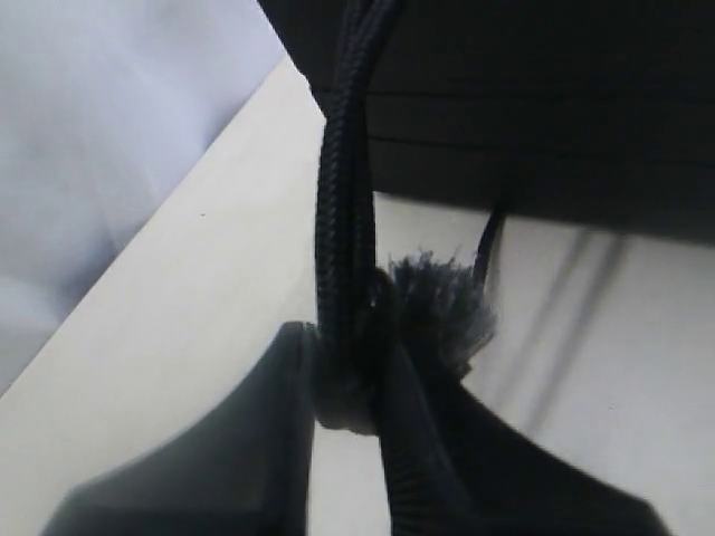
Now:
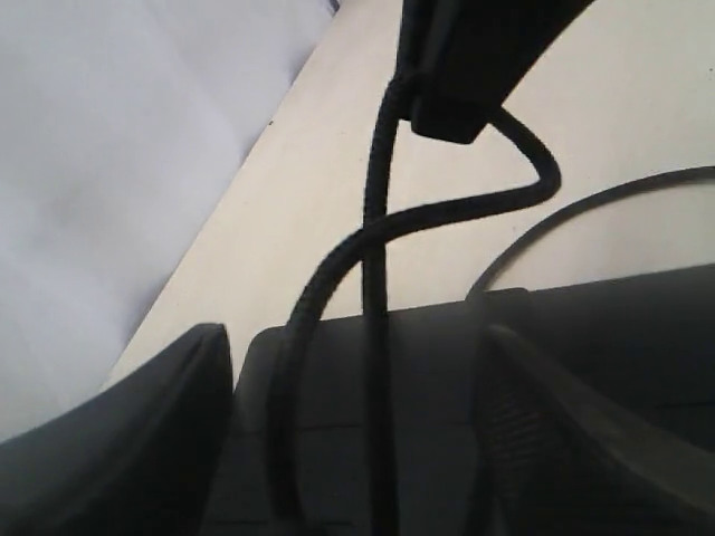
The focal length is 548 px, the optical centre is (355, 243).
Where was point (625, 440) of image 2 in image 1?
on the gripper
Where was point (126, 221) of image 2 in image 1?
[214, 36]
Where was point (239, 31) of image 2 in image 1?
out of view
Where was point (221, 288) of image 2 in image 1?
[292, 115]
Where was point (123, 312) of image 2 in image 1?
[203, 120]
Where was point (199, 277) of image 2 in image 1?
[272, 102]
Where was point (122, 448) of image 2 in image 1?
on the gripper
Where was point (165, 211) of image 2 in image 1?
[249, 33]
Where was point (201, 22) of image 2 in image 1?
out of view
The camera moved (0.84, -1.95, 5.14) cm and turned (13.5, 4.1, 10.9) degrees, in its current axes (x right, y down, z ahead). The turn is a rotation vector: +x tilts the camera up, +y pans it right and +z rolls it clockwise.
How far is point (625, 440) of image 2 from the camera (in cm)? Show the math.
Same point in image 1: it moves with the camera, so can't triangulate
Depth by eye ≈ 7.3 cm
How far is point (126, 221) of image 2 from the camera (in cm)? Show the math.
Same point in image 1: (214, 36)
Lens distortion: small
Without the rotation = (214, 36) rotated by (-13.5, -4.1, -10.9) degrees = (156, 203)
Parallax in x = 156 - 126 = 30 px
Pixels from centre = 156 - 355 = -199 px
Depth = (focal length · move right - pixels from centre · move ahead) / parallax = (548 · 0.84 - (-199) · 5.14) / 30 = (460.32 - (-1022.86)) / 30 = 1483.18 / 30 = 49.4 cm
